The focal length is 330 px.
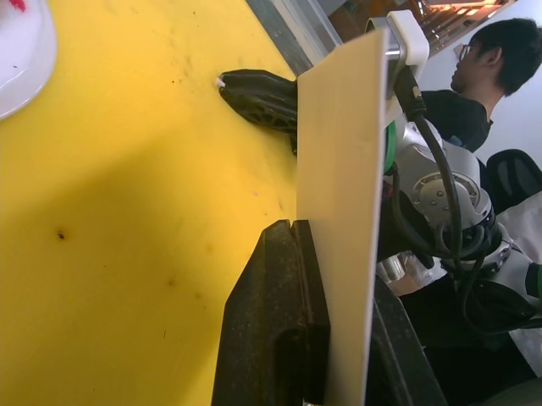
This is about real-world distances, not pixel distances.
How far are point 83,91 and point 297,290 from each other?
12.5 centimetres

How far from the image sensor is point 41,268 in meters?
0.097

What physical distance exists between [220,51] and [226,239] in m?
0.157

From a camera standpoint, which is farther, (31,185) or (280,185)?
(280,185)

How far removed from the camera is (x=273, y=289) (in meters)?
0.064

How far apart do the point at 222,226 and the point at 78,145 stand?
0.072 metres

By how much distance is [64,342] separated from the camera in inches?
3.72

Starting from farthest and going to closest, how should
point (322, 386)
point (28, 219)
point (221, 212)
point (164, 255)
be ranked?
point (221, 212)
point (164, 255)
point (28, 219)
point (322, 386)

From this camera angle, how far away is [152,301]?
0.119m

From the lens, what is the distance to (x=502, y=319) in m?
0.316

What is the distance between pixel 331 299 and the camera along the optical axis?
6.0cm

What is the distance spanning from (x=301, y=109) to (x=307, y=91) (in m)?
0.011

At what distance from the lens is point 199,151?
0.588 ft

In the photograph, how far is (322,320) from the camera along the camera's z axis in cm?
5.9

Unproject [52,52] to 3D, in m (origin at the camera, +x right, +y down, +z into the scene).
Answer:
(-0.079, -0.056, 0.122)

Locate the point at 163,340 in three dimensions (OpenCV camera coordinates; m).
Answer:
(-0.037, 0.047, 0.116)

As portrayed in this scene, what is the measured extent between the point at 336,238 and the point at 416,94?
154 millimetres

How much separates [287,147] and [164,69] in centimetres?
11.3

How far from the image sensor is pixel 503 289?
308 mm

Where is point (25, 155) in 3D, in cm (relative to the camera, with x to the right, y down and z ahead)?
(-7.9, -1.6, 10.8)

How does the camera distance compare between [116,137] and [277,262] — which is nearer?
[277,262]

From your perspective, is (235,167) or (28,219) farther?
(235,167)

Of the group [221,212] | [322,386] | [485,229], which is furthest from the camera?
[485,229]
